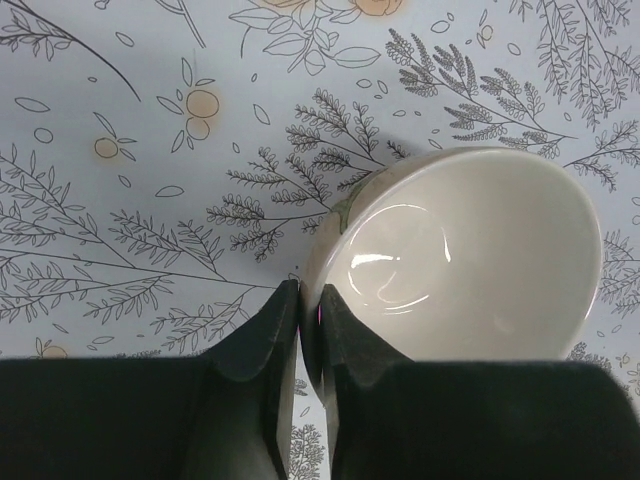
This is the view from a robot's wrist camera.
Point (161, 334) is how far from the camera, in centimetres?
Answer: 18.4
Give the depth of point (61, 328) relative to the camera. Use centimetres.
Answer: 17.3
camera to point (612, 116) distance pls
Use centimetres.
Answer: 20.3
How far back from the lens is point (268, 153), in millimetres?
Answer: 170
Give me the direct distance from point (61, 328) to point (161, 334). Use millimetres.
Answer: 43
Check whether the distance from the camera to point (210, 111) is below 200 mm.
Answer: Yes.
